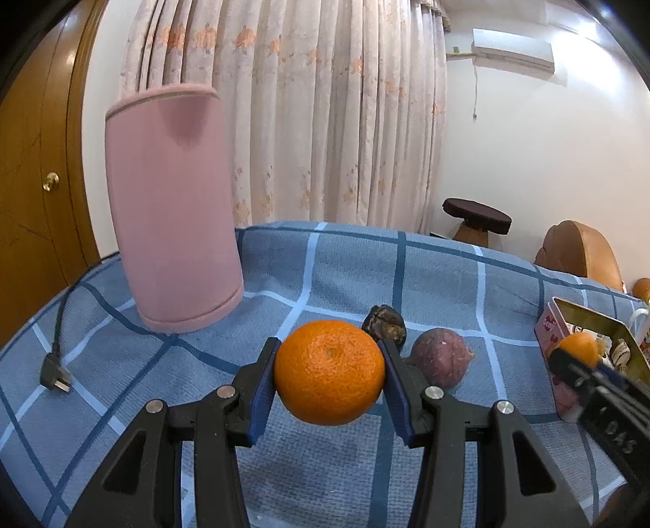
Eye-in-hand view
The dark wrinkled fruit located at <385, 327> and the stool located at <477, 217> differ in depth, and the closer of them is the dark wrinkled fruit.
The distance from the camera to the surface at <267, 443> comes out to 13.4 cm.
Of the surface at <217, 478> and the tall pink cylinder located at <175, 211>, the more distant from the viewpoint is the tall pink cylinder located at <175, 211>.
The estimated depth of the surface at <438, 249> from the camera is 27.9 cm.
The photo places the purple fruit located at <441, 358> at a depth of 15.8 cm.
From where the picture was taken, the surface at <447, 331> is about 17.0 cm away.
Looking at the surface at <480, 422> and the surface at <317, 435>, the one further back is the surface at <317, 435>.
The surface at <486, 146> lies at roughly 176.5 cm from the camera.
